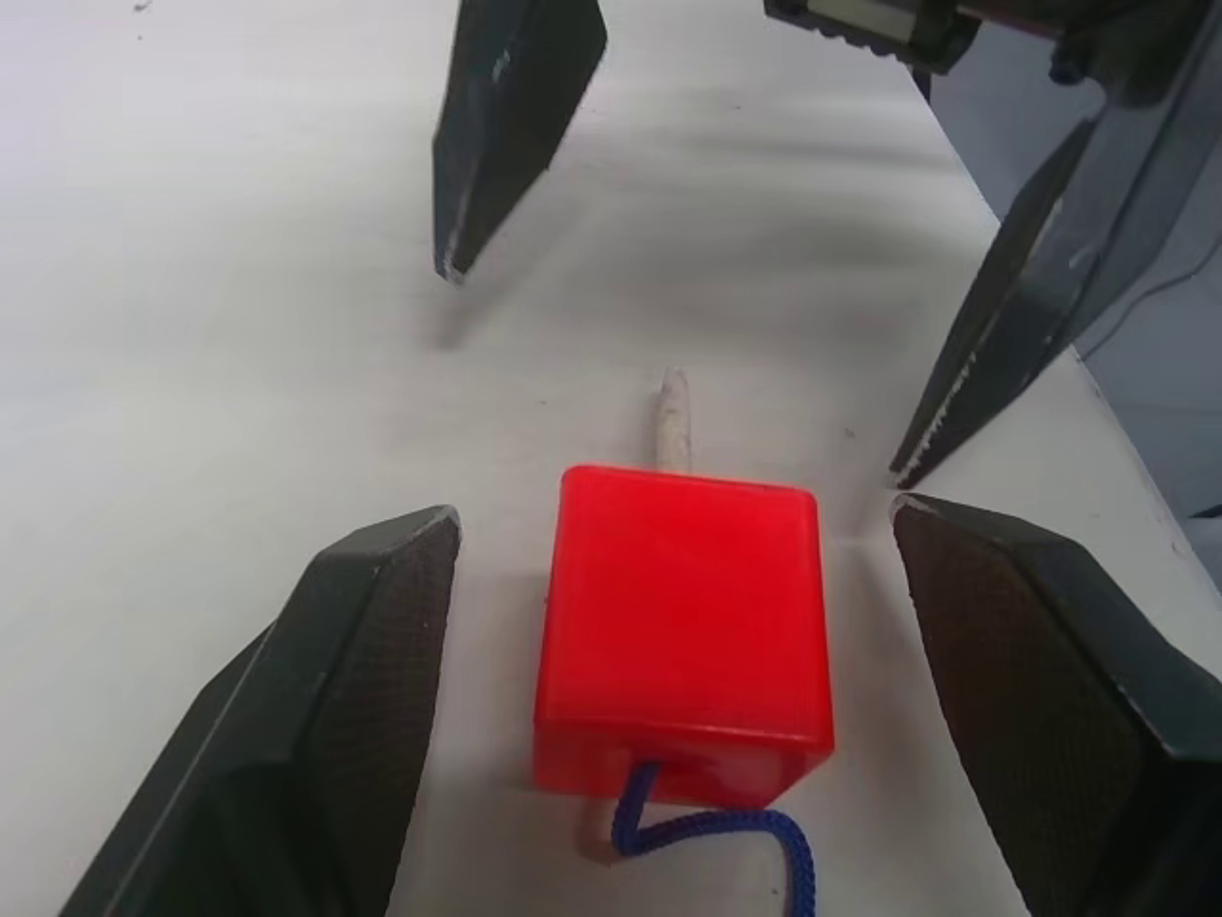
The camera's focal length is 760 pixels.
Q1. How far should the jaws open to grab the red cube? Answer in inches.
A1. approximately 1.1 in

